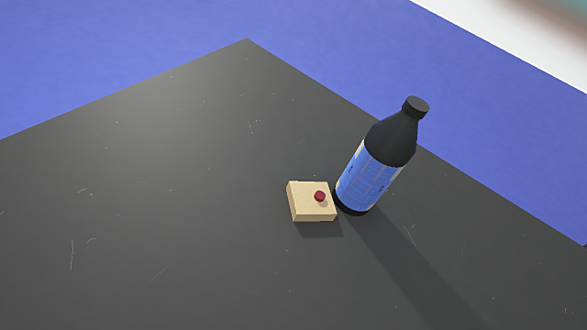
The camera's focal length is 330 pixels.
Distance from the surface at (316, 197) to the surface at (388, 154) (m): 0.13 m
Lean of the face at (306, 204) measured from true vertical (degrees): 90 degrees
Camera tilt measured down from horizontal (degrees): 45 degrees
